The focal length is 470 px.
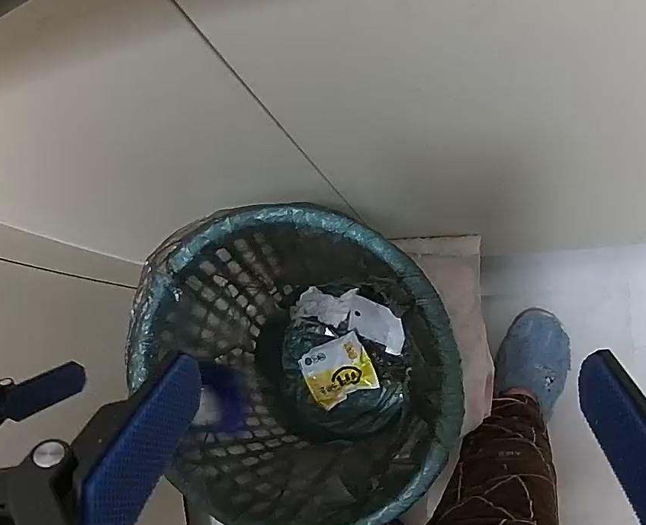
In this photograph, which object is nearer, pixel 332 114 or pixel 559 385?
pixel 332 114

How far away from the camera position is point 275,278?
49.9cm

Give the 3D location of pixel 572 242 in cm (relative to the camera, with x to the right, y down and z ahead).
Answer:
(34.5, -2.4, 58.8)

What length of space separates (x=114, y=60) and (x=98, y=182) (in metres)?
0.197

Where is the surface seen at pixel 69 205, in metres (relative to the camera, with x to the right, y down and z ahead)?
(-0.262, -0.052, 0.428)

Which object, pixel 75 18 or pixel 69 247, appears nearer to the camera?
pixel 75 18

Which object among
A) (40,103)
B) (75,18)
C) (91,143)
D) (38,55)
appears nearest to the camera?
(75,18)

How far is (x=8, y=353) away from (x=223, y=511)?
0.357 m

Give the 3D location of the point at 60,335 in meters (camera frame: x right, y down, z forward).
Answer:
(-0.378, 0.109, 0.592)

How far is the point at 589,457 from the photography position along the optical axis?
70.7 centimetres

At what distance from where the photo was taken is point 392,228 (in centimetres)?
51.4

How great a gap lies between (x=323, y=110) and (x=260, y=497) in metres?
0.324

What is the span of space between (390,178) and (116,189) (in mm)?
234

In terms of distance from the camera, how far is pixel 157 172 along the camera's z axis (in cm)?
34.1

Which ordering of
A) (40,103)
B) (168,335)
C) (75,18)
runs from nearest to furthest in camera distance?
(75,18)
(40,103)
(168,335)

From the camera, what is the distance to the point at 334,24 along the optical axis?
17.0 centimetres

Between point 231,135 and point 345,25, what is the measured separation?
126mm

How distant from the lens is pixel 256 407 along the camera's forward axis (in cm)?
53.1

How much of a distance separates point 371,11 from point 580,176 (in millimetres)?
253

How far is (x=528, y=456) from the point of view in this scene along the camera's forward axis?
20.20 inches

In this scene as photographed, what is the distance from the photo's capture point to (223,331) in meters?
0.490

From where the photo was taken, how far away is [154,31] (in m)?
0.171
